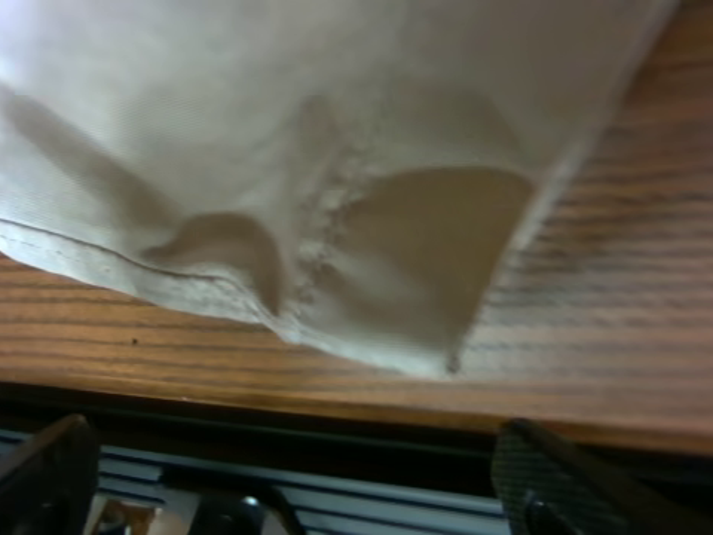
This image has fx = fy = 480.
What left-right and up-down translation of the end effector aligns it with the beige cloth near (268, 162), leaving depth alone?
A) 5 millimeters left, 51 millimeters up B) 5 millimeters left, 51 millimeters down
A)
I want to know how far the beige cloth is from the camera.
A) 46 millimeters B) 90 millimeters C) 178 millimeters
B)
